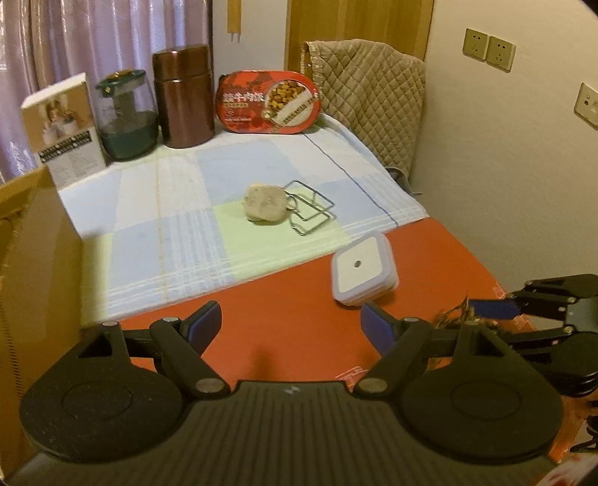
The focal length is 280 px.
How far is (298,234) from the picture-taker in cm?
34.2

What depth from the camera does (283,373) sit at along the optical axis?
221 mm

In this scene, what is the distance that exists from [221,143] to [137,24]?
1000 millimetres

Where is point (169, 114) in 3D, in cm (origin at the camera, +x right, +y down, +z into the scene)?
(-22.6, -22.6, 44.5)

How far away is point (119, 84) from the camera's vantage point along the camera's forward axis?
1.163 feet

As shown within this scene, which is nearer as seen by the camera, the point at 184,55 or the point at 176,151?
the point at 184,55

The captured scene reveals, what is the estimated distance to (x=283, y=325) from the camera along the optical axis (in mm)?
255

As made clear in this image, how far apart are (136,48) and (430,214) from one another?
144.2 centimetres

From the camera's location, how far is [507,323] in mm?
249

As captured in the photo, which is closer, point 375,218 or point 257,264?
point 257,264

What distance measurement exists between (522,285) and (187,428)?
952 millimetres

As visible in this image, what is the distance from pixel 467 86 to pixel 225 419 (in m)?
0.926

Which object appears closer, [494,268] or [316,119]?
[316,119]

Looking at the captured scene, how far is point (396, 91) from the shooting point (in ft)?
2.207

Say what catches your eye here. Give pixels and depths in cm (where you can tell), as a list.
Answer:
- wire stand [310,213]
- checked cloth [179,224]: 34.1 cm
- white square box [361,267]: 25.7 cm

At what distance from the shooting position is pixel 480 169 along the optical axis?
2.279 ft

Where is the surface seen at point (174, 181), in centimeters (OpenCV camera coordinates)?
(-18.6, -8.9, 40.8)

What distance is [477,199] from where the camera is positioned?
73.4 centimetres
